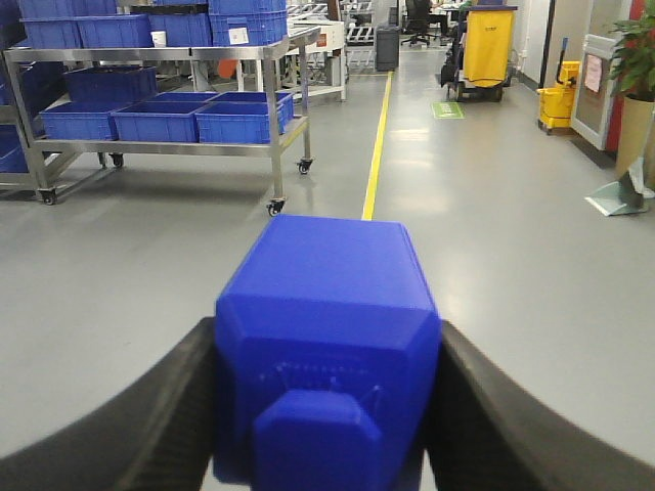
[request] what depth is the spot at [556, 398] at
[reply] 1.50 m
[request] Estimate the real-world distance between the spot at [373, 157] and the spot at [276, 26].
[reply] 1.33 m
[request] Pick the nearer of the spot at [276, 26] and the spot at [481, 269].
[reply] the spot at [481, 269]
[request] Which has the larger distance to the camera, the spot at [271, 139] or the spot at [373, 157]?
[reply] the spot at [373, 157]
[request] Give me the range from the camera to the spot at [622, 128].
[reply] 2.87 m
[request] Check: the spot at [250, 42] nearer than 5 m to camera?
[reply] yes
